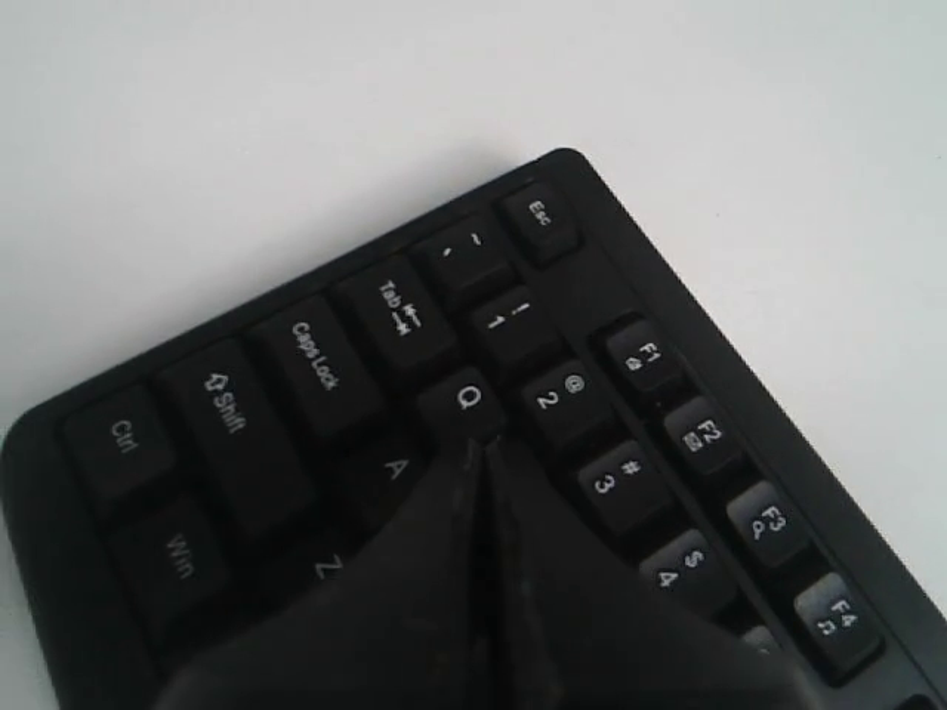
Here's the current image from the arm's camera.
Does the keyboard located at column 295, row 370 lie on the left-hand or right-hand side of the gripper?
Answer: Pretty sure it's left.
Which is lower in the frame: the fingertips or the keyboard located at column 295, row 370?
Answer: The fingertips are lower in the frame.
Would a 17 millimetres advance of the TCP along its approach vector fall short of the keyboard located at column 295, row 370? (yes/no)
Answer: Yes
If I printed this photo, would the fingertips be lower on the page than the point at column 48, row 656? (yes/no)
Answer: No.
